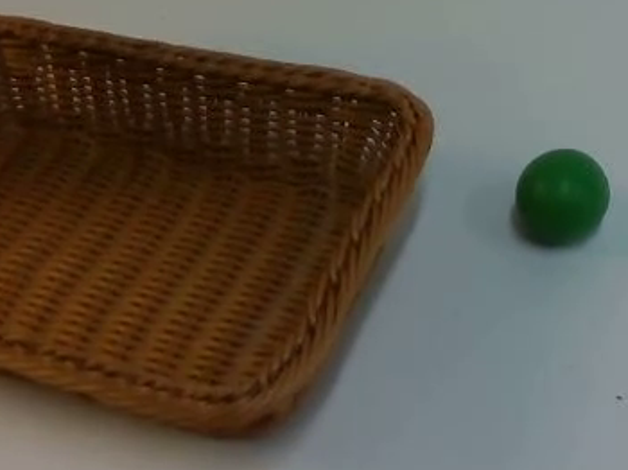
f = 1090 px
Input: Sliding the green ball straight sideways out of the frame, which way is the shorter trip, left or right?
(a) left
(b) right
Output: b
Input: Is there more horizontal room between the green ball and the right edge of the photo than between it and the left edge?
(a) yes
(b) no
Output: b
